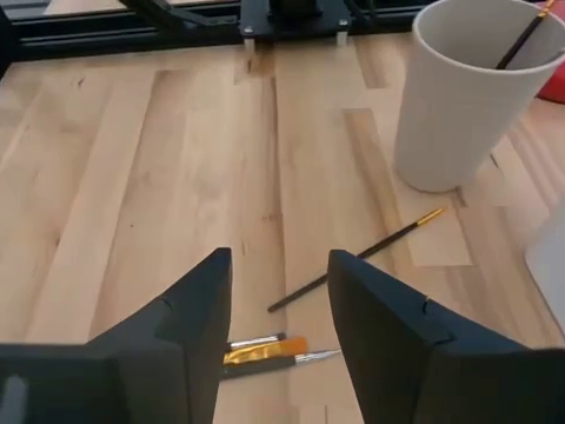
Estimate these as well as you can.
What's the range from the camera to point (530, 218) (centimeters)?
30.5 cm
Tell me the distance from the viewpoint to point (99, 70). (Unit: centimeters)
43.9 cm
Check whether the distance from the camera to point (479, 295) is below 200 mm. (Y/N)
N
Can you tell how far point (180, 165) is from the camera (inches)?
13.6 in
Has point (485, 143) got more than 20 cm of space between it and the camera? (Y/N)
Y
